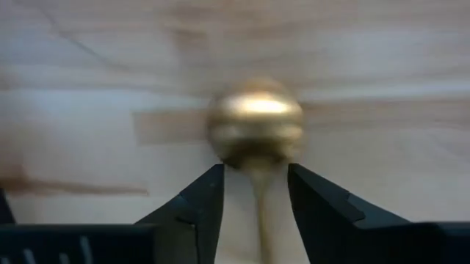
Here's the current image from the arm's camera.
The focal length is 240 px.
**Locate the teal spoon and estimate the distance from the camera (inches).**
Not in view.

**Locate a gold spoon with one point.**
(x=255, y=121)

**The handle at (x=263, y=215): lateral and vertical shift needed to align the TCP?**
Right by 0 in / down by 1 in.

